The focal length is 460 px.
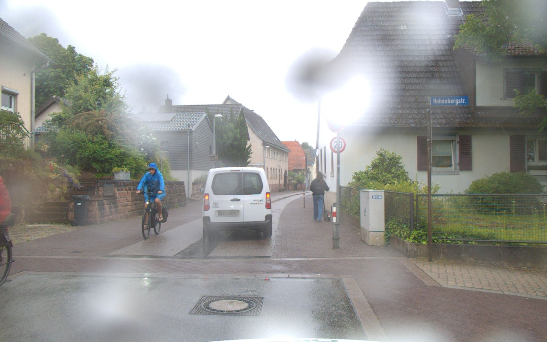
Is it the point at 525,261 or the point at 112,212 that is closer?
the point at 525,261

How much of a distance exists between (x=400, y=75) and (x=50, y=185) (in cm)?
1426

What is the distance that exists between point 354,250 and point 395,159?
8591 mm

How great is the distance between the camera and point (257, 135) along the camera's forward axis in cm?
6528

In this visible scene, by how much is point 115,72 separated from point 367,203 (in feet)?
69.2

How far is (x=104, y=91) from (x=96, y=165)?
8.21m

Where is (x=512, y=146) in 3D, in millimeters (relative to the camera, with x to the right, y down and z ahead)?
(8926, -796, 17468)

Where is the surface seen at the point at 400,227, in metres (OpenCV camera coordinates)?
(2.44, 1.11, 9.11)

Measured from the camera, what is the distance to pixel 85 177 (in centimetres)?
1944

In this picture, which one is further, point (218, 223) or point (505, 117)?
point (505, 117)

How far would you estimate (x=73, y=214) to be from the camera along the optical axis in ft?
49.4

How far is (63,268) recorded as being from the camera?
275 inches

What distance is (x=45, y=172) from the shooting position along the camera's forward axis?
1620 cm

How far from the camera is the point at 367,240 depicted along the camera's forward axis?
9.96 meters

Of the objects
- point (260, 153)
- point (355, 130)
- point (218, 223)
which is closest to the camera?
point (218, 223)

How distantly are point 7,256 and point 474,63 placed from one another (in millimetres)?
17188

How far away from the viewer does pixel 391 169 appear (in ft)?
57.3

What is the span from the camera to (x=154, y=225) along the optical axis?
12.2m

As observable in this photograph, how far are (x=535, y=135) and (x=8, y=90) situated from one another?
809 inches

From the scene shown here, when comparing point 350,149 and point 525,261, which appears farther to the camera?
point 350,149

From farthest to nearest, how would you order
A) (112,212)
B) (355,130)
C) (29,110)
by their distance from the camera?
(29,110)
(355,130)
(112,212)

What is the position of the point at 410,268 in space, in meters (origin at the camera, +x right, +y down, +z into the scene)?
(2.01, 1.46, 7.01)

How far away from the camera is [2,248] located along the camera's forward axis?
586 centimetres
